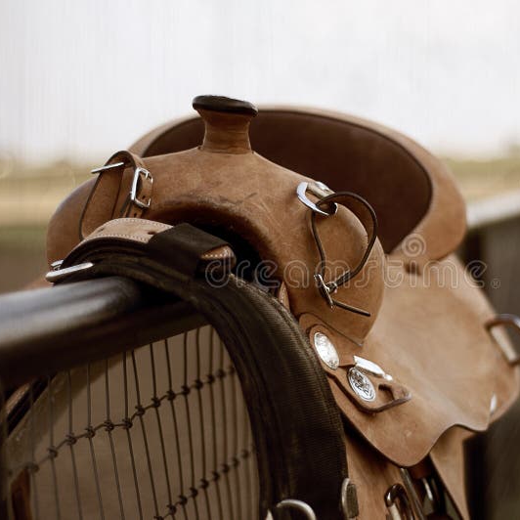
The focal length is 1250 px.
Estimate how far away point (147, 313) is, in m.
1.086
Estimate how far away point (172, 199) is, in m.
1.206
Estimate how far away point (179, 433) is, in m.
1.353
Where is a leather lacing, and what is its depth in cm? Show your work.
Position in the image: (351, 272)
Opposite edges: (336, 306), (348, 192)
Size in pixels = √((348 − 336)² + (306 − 192)²) = 115 px
Actual size ≈ 11.3 cm
Distance from the camera = focal length × actual size / size in pixels = 1250 × 11.3 / 115 = 122.8 cm
